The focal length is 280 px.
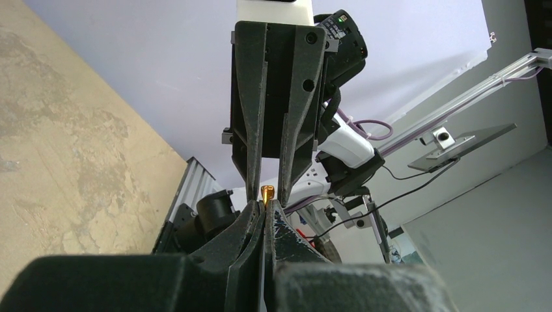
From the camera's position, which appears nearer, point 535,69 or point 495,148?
point 535,69

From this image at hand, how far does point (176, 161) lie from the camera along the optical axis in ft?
2.444

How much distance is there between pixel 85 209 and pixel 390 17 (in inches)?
31.28

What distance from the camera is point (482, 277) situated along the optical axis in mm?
2450

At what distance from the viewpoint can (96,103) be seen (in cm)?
59.7

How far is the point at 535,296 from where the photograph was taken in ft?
7.190

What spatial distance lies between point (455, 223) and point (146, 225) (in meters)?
3.156

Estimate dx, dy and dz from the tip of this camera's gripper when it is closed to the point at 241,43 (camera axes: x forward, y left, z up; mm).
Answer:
(39, 18, 102)

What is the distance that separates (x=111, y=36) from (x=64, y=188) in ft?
1.298

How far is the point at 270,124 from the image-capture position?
22.1 cm

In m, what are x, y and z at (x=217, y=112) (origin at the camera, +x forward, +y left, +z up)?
(0.752, 0.170, 0.125)

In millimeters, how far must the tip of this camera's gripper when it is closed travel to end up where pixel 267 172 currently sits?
707

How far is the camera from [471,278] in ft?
8.150

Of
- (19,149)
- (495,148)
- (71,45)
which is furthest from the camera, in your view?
(495,148)

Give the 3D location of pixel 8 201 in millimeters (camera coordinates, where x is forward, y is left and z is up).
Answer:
(354, 346, -54)

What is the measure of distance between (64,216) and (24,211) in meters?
0.048

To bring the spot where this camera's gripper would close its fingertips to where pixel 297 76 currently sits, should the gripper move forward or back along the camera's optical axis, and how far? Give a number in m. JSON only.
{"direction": "forward", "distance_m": 0.037}

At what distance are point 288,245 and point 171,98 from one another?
2.368 ft

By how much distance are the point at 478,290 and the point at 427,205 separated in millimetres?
917

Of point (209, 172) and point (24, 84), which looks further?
point (209, 172)

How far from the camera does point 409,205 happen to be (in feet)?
9.947

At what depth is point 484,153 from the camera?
279.3cm

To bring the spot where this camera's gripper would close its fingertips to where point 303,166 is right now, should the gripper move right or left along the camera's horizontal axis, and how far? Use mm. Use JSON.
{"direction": "right", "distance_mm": 25}

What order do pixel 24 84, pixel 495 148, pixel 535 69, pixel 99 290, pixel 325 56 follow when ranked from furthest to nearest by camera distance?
pixel 495 148 > pixel 535 69 > pixel 24 84 > pixel 325 56 > pixel 99 290

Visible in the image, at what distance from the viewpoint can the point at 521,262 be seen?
2366 millimetres

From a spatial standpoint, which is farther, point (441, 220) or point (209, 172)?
point (441, 220)

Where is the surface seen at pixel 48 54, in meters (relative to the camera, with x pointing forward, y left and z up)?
(0.552, 0.463, 0.207)
